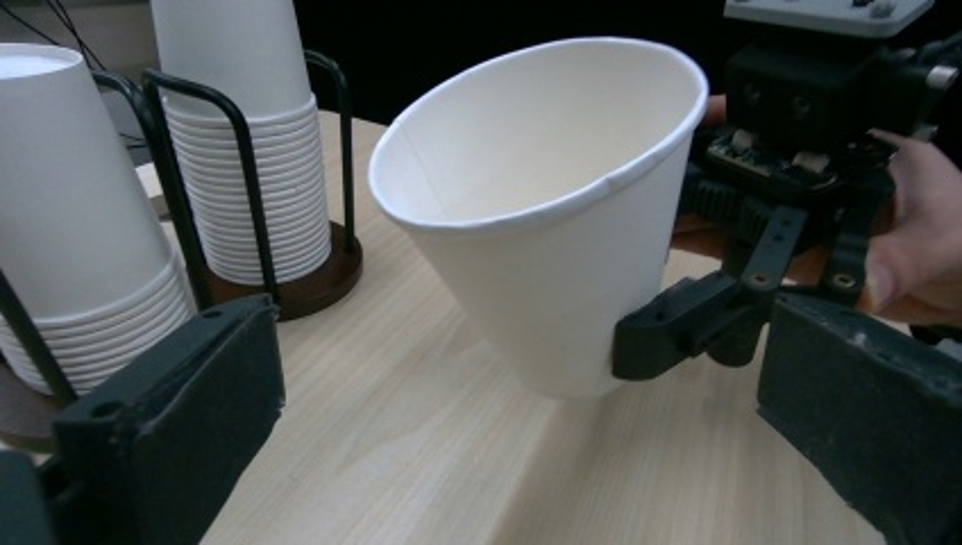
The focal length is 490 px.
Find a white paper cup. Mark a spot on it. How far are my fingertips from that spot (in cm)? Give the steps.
Where the fingertips would meet: pixel (522, 305), depth ≈ 11.4 cm
White paper cup: pixel (529, 160), depth ≈ 15.5 cm
Forward = object depth - fingertip depth = 15.5 - 11.4 = 4.1 cm
Right of the fingertips ≈ 0.6 cm
Down from the fingertips ≈ -4.3 cm
Distance = √(forward² + right² + down²) = √(4.1² + 0.6² + (-4.3)²) = 6.0 cm
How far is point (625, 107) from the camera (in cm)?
13.9
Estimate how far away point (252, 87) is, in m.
0.232
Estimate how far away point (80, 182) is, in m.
0.181
